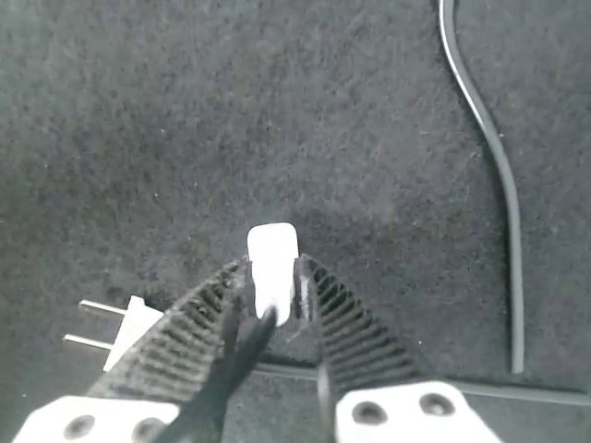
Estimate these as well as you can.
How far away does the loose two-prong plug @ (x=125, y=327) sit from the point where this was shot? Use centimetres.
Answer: 14.6 cm or so.
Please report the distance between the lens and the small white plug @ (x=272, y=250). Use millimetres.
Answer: Depth: 127 mm.
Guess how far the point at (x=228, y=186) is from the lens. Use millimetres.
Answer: The depth is 136 mm.
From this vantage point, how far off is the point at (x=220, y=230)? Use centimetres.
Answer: Approximately 14.0 cm.
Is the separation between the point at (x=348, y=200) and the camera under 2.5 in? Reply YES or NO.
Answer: NO
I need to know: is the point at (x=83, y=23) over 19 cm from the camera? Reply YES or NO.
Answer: NO
